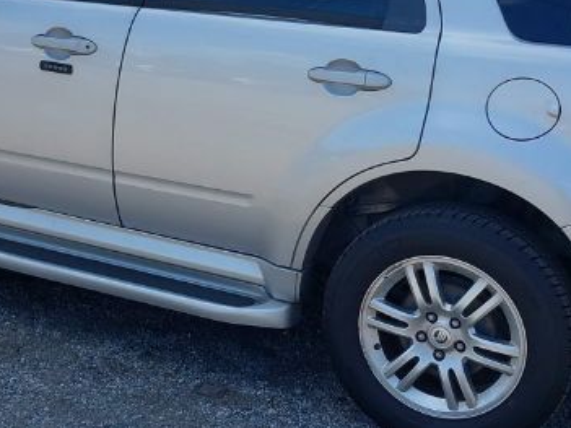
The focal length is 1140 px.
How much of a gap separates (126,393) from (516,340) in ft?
4.69

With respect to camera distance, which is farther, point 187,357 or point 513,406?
point 187,357

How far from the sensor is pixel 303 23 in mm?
3964

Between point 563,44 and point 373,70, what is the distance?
0.62 metres

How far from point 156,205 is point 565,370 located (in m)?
1.58

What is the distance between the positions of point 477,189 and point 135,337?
160 centimetres

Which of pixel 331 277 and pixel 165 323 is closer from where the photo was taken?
pixel 331 277

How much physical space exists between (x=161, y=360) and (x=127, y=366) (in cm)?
15

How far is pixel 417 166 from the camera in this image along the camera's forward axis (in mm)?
3783

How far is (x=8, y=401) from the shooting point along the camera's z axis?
4078mm

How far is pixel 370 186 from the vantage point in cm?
400

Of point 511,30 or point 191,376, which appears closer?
point 511,30

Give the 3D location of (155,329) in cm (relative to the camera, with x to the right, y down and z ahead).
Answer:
(-54, 48, 478)

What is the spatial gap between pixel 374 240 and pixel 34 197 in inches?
58.2

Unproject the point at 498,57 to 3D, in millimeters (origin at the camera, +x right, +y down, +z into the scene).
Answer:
(685, -504, 3690)

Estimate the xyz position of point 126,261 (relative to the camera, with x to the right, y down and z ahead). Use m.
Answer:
(-0.61, 0.18, 4.36)

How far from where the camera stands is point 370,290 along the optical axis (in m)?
3.92

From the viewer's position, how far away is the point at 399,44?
12.5 feet

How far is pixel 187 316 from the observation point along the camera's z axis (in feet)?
16.2

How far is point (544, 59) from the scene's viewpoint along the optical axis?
3638 mm

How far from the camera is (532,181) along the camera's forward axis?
3.62m
